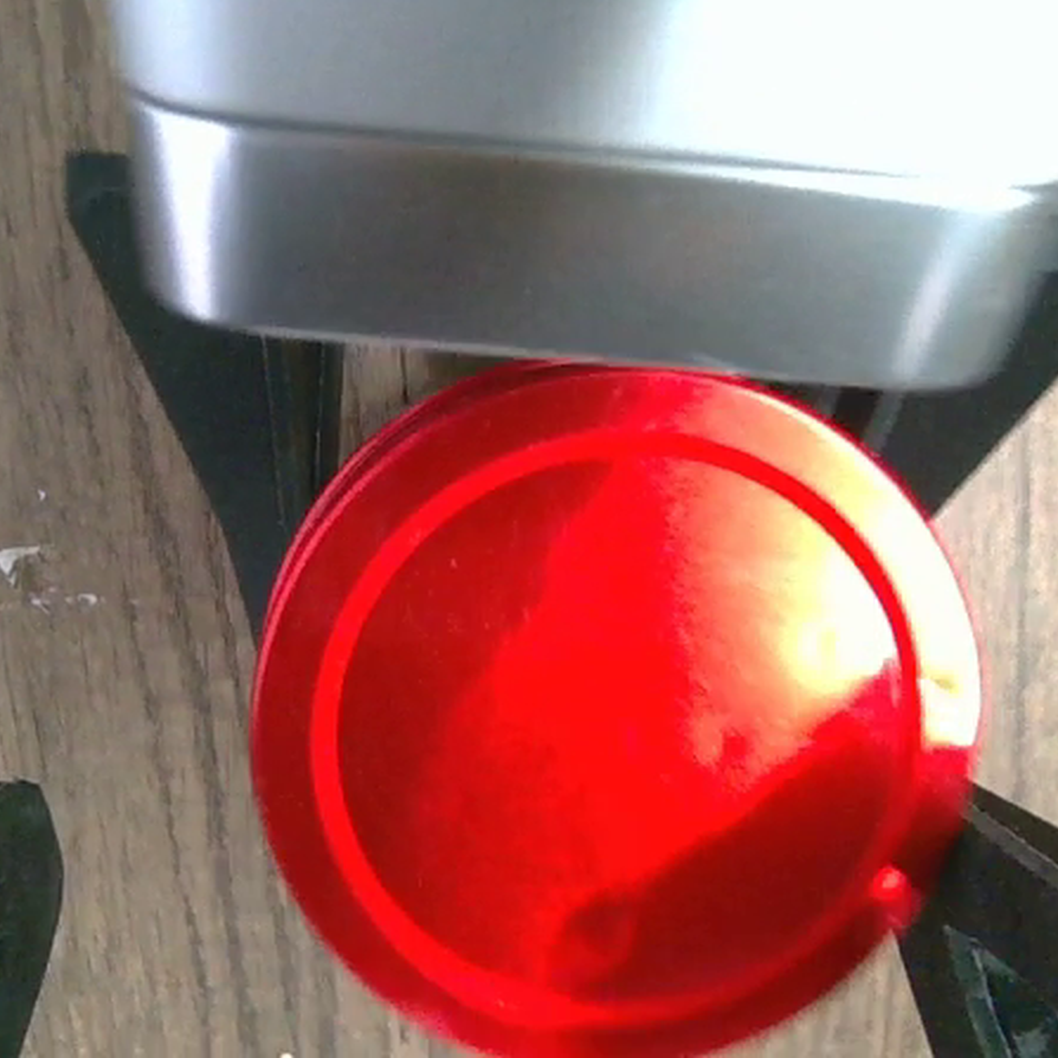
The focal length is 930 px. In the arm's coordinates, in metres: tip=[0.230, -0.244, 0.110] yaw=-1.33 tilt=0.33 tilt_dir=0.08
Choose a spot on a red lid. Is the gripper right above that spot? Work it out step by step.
Red lid: pixel (616, 708)
Spot straight below the gripper: (472, 836)
Offset right in the picture ≈ 0.012 m
Offset up in the picture ≈ 0.020 m
Picture right, in the arm's axes = (cos(yaw), sin(yaw)) = (cos(-1.33), sin(-1.33)) = (0.238, -0.971)
Picture up, in the arm's axes = (-sin(yaw), cos(yaw)) = (0.971, 0.238)
Move = offset right × picture right + offset up × picture up = 0.012 × (0.238, -0.971) + 0.020 × (0.971, 0.238) = (0.022, -0.007) m
Goal = tip + move = (0.230, -0.244) + (0.022, -0.007) = (0.252, -0.251) m
Length of the move = √(0.022² + (-0.007)²) = 0.023 m
Lined up (within 0.02 m)? 0.023 ≥ 0.02, so no
